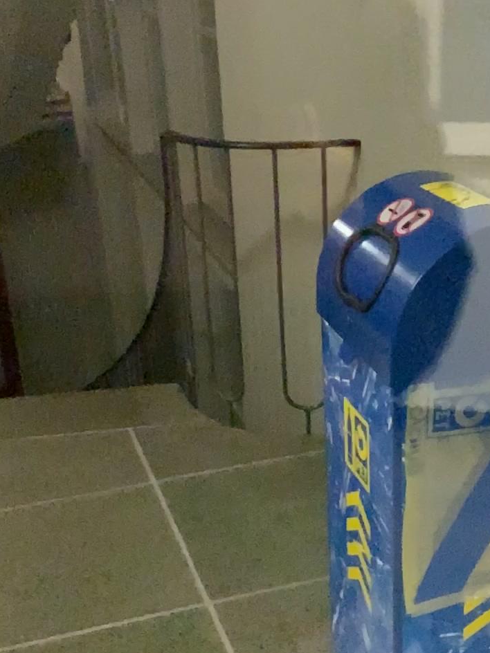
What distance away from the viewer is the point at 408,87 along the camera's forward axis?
0.86m

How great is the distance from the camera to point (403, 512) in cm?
168

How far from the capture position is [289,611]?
95 cm

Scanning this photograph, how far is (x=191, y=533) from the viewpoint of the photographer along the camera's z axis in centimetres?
90

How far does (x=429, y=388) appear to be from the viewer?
1634 mm

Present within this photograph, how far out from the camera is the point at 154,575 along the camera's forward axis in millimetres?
970

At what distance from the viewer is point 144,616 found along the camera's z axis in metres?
0.99

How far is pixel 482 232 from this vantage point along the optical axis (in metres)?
1.61

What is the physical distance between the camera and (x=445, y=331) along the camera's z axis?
1.10 m
